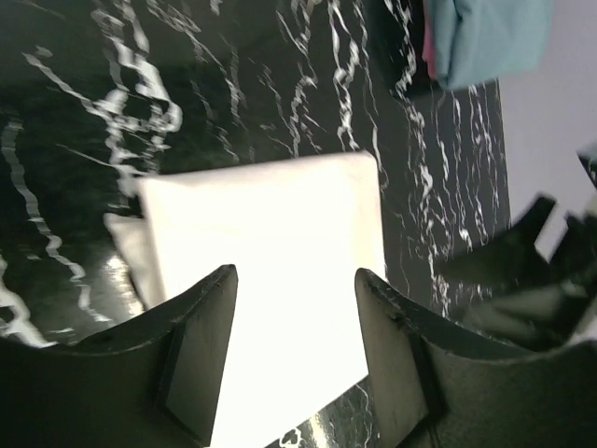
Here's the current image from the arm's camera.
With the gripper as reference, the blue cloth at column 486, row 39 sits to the right.
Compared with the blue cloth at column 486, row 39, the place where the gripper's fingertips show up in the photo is lower.
